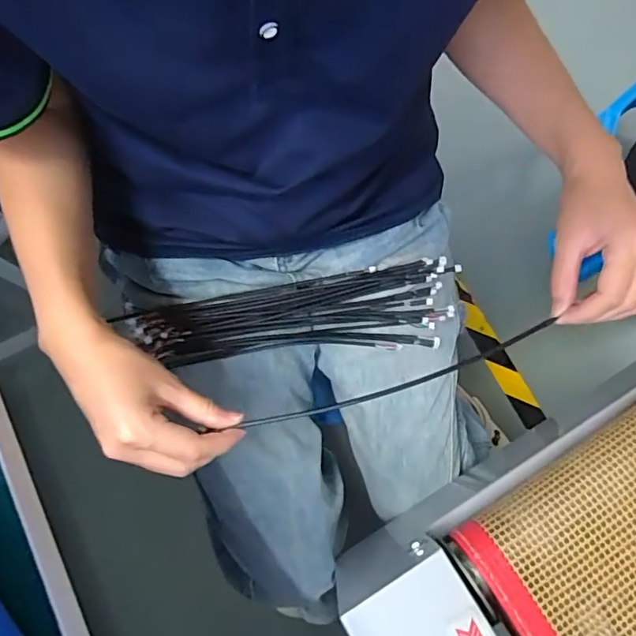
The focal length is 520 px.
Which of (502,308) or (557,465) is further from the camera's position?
(502,308)

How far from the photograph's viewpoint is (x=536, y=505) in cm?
39.5

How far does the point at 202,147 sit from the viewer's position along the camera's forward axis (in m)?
0.366

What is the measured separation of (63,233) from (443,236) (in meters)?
0.334

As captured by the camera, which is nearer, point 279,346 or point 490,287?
point 279,346

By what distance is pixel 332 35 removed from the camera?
32.1 cm

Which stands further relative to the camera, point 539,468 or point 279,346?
point 279,346

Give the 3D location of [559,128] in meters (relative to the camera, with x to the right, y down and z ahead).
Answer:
(0.176, -0.139, 0.383)

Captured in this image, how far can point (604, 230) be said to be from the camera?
1.159 feet

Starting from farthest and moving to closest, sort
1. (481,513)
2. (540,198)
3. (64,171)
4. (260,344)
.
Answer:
(540,198) > (260,344) > (481,513) > (64,171)

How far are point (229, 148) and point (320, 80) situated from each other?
8.0 cm

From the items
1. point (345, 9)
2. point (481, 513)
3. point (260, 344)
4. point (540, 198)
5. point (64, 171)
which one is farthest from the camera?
point (540, 198)

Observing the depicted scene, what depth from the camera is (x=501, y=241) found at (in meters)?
1.128

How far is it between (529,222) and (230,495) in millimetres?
890

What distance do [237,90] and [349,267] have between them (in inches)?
8.05

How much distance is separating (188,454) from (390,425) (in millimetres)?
260

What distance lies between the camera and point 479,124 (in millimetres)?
1150

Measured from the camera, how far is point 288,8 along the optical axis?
295 millimetres

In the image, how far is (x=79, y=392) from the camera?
0.323 metres

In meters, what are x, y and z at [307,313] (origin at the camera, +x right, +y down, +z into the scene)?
(-0.010, -0.004, 0.496)

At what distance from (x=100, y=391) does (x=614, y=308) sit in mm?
331

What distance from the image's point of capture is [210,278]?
0.472 meters

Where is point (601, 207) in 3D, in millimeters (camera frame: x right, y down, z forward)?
(194, -76, 358)
